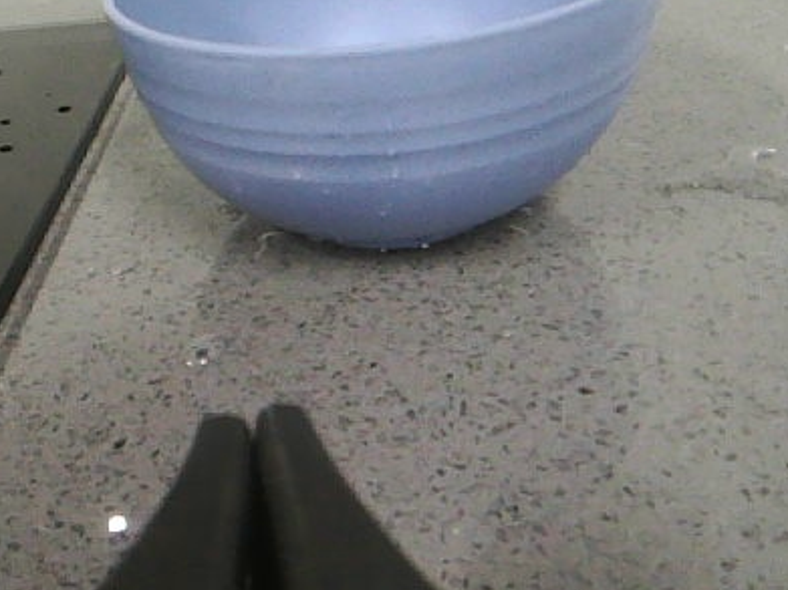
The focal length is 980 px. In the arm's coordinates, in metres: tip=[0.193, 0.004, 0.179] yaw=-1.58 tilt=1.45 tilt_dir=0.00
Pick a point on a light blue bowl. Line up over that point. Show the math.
Light blue bowl: pixel (394, 55)
Going straight down, the gripper lands: below the image
Gap right in the image ≈ 0.031 m
Gap up in the image ≈ 0.105 m
Image right, in the arm's axes = (cos(yaw), sin(yaw)) = (cos(-1.58), sin(-1.58)) = (-0.009, -1.000)
Image up, in the arm's axes = (-sin(yaw), cos(yaw)) = (1.000, -0.009)
Move = gap right × image right + gap up × image up = 0.031 × (-0.009, -1.000) + 0.105 × (1.000, -0.009) = (0.105, -0.032) m
Target = tip + move = (0.193, 0.004) + (0.105, -0.032) = (0.298, -0.028) m
Length of the move = √(0.105² + (-0.032)²) = 0.110 m
Lined up to begin with (within 0.02 m)? 0.110 ≥ 0.02, so no
